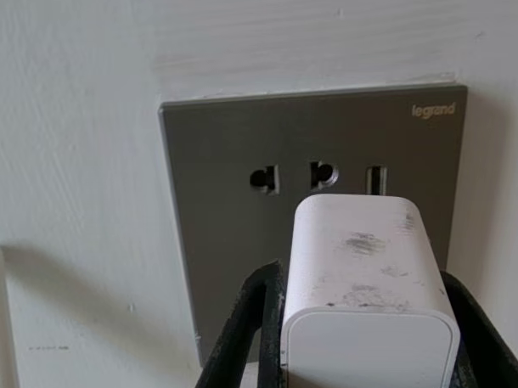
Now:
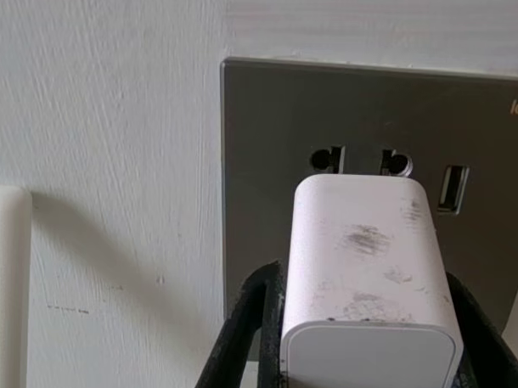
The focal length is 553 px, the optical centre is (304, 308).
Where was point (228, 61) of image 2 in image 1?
[164, 106]
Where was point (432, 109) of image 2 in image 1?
[347, 123]
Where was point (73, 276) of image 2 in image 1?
[49, 317]
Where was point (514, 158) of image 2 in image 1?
[422, 153]
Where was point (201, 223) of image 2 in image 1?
[161, 250]
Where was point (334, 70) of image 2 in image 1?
[257, 101]
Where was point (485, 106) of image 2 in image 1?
[390, 114]
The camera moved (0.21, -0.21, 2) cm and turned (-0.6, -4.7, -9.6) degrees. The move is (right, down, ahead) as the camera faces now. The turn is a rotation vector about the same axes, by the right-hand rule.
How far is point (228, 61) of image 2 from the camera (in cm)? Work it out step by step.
In image 1: (164, 106)
Lens distortion: small
Without the rotation = (164, 106) rotated by (0.6, 4.7, 9.6) degrees = (246, 86)
Shift in y = 86 − 61 = 25 px
Pixels from centre = 86 − 308 = -222 px
Depth = (focal length × move down − pixels from centre × move ahead) ÷ shift = (553 × (-0.21) − (-222) × 2) ÷ 25 = (-116.13 − (-444)) ÷ 25 = 327.87 ÷ 25 = 13.1 cm
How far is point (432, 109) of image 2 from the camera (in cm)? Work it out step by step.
In image 1: (347, 123)
Lens distortion: small
Without the rotation = (347, 123) rotated by (0.6, 4.7, 9.6) degrees = (424, 128)
Shift in y = 128 − 109 = 19 px
Pixels from centre = 128 − 308 = -180 px
Depth = (focal length × move down − pixels from centre × move ahead) ÷ shift = (553 × (-0.21) − (-180) × 2) ÷ 19 = (-116.13 − (-360)) ÷ 19 = 243.87 ÷ 19 = 12.8 cm
